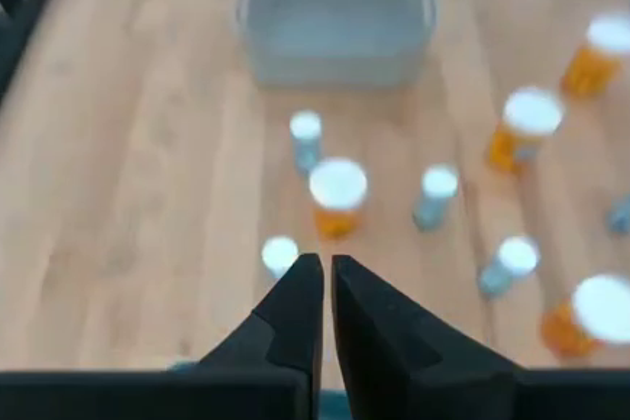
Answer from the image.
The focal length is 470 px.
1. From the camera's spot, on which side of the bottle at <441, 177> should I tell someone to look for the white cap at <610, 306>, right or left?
Right
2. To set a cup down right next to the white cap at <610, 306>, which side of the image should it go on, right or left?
Right
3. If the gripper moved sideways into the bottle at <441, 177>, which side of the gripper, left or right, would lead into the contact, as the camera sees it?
Right
